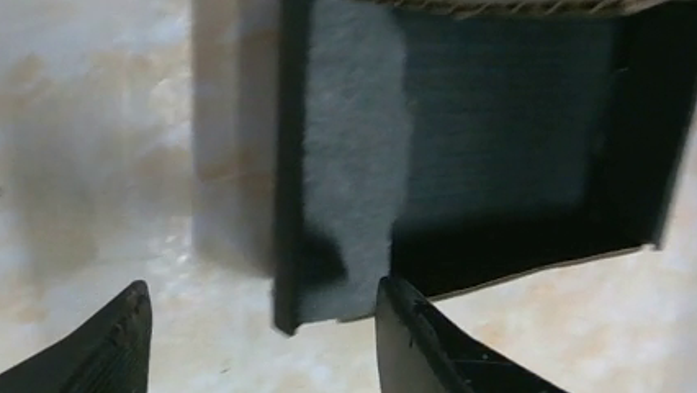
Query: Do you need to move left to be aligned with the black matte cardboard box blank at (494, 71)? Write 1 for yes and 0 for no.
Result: 0
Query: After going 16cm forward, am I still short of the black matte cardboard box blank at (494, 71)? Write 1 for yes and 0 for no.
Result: 0
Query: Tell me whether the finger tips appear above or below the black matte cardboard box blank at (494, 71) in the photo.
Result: below
